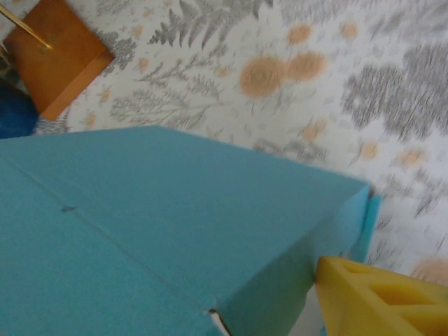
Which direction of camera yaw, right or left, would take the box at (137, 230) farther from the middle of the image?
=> right
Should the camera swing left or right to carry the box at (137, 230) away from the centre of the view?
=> right
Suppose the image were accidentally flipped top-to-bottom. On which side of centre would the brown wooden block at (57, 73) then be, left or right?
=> left
